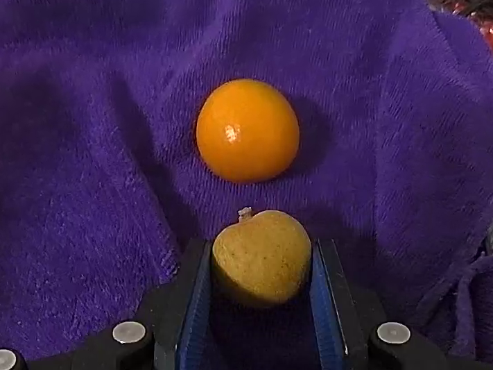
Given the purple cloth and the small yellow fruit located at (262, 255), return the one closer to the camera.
small yellow fruit

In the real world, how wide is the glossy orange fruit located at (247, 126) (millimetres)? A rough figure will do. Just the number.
33

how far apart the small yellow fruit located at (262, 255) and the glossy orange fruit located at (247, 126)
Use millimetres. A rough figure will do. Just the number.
42

